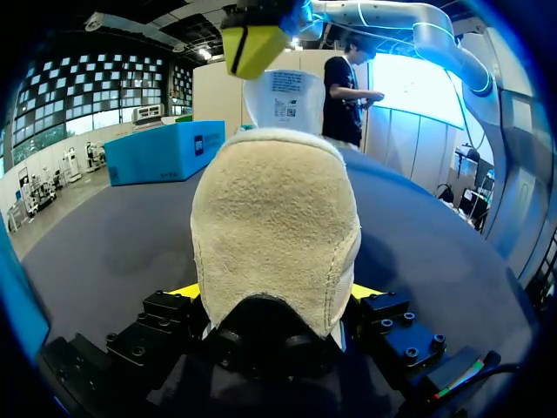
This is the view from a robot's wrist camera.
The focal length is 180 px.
(1) distance from the shoe at (274,218) to the point at (168,287), in inches?
Solution: Around 5.3 inches.
(2) what is distance of the point at (420,183) to the camera
In inches, please.
Solution: Close to 78.9 inches.
(3) What distance separates the point at (126,172) from the camera, in inches?
Solution: I'd estimate 15.0 inches.
(4) Report the depth value at the point at (359,295). In inches, please.
Solution: Close to 3.2 inches.
(5) How far does the camera sit from the shoe at (274,218), in inches?
Solution: I'd say 2.5 inches.
(6) Depth reading at the point at (207,112), in inches?
Solution: The camera is 88.6 inches from the point at (207,112).
